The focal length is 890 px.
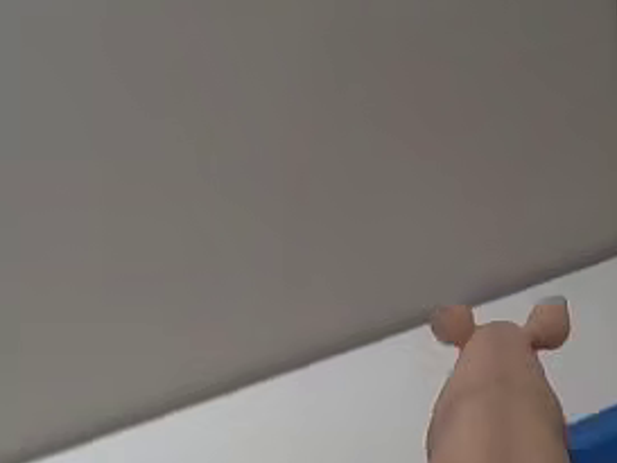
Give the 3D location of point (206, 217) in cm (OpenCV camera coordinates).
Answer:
(-5.1, -0.7, 47.9)

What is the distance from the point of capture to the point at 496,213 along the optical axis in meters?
0.537

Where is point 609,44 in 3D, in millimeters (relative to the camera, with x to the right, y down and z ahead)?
(184, -115, 527)

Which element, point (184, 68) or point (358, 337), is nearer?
point (184, 68)

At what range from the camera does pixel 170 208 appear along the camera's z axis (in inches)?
18.59

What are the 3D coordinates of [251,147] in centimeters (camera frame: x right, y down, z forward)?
(-2.8, -4.3, 47.6)

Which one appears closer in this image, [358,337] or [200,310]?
[200,310]

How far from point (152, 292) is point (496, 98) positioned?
0.221m

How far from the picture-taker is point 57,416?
0.482 metres

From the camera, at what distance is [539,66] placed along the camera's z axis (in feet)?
1.693

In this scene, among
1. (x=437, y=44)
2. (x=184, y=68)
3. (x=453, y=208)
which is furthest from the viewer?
(x=453, y=208)

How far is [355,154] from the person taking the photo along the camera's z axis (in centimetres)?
49.7

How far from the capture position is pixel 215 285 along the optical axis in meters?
0.491

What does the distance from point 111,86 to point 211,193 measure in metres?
0.072

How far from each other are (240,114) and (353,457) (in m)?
0.182

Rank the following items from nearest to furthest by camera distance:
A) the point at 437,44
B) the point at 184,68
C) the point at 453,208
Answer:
the point at 184,68, the point at 437,44, the point at 453,208

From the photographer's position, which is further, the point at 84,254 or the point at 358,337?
the point at 358,337

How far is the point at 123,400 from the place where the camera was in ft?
1.610

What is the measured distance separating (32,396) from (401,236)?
21.3 centimetres

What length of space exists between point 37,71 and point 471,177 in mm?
240

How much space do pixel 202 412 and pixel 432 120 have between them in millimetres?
203

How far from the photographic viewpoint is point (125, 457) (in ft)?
1.495

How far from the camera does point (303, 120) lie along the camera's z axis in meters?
0.481
